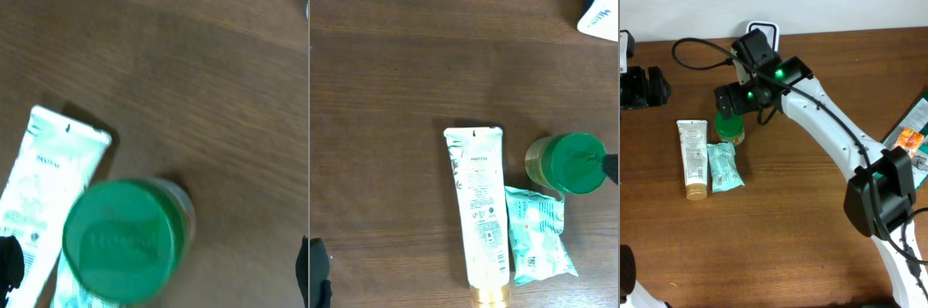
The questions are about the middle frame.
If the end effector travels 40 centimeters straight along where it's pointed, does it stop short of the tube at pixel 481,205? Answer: no
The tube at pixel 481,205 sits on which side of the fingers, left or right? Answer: right
